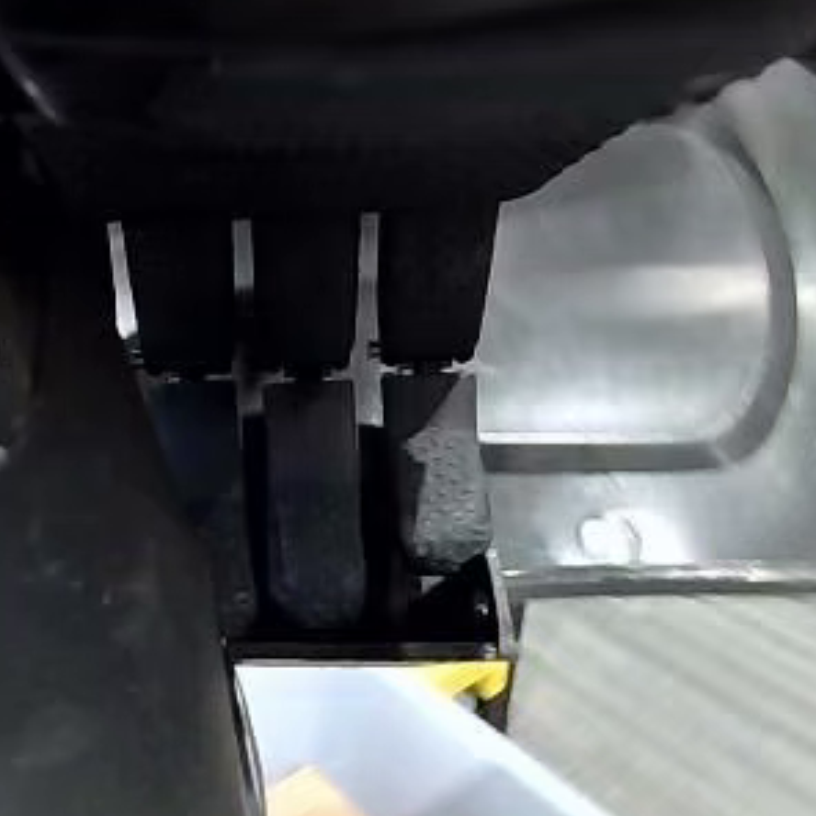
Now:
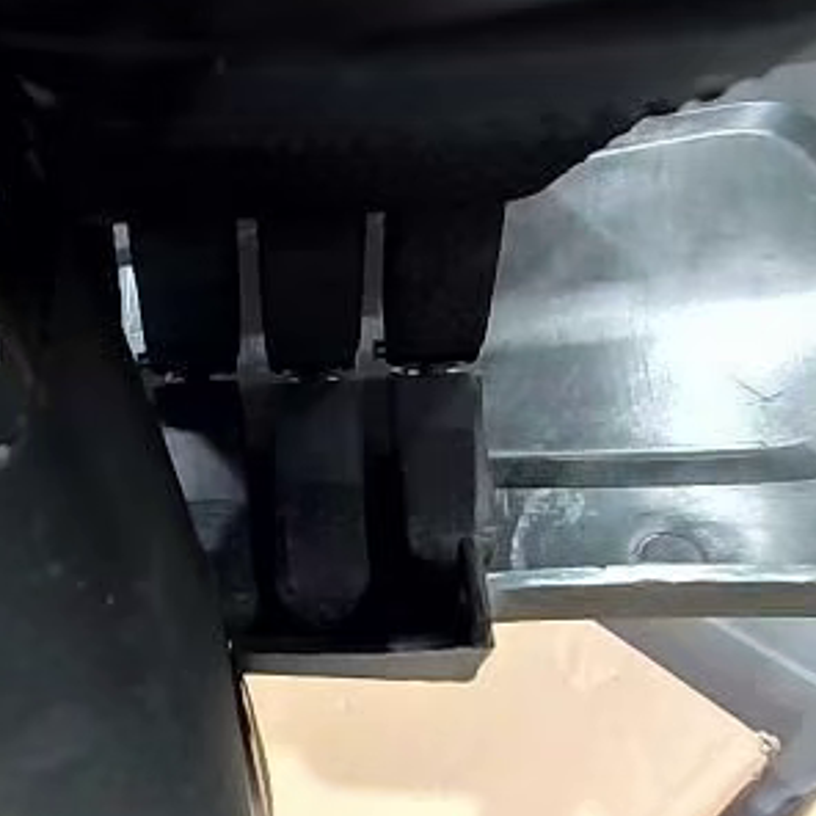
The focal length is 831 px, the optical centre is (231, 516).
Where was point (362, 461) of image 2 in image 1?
moved
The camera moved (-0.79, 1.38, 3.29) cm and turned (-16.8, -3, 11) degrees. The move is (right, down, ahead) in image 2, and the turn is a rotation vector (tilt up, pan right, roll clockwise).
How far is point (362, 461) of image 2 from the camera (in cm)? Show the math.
In image 1: it moved, so can't triangulate
Depth by eye: about 9.5 cm
